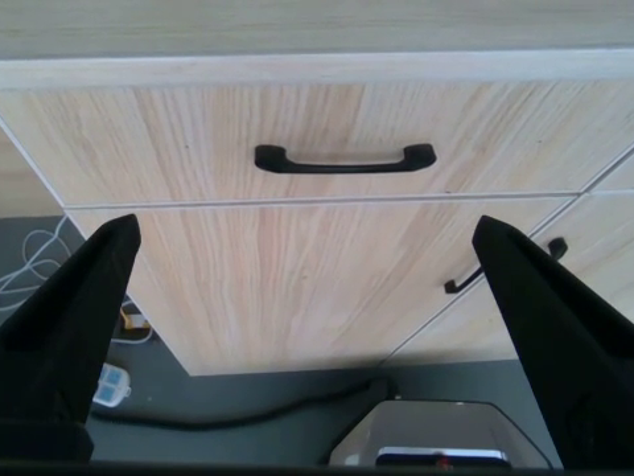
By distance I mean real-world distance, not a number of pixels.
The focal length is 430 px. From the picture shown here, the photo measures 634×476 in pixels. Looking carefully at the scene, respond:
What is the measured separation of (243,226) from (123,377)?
73.5 cm

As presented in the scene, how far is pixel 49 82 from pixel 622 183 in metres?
0.434

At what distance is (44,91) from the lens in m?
0.234

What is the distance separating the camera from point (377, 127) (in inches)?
11.67

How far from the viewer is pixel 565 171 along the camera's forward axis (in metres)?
0.370

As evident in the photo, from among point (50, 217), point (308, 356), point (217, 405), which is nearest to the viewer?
point (308, 356)

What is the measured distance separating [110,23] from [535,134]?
0.282m

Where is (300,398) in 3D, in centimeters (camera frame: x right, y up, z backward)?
(-3.7, -36.4, -99.8)

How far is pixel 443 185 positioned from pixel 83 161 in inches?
10.71

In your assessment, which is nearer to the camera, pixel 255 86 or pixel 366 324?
pixel 255 86

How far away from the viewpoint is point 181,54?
9.00 inches

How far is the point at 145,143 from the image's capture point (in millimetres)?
282

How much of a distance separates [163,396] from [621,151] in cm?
93.0

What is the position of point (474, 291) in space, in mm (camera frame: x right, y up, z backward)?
(211, -72, -614)

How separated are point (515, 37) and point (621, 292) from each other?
56.8 centimetres

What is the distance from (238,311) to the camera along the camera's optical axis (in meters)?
0.588

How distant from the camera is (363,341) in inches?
31.66

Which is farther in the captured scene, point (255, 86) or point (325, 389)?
point (325, 389)

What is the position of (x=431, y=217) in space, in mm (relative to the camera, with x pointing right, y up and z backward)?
(104, 19, -413)

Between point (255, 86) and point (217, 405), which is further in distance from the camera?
point (217, 405)

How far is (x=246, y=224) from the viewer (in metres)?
0.387

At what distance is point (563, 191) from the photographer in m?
0.396

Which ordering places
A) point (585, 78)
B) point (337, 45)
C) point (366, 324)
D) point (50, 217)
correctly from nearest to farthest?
point (337, 45) → point (585, 78) → point (366, 324) → point (50, 217)
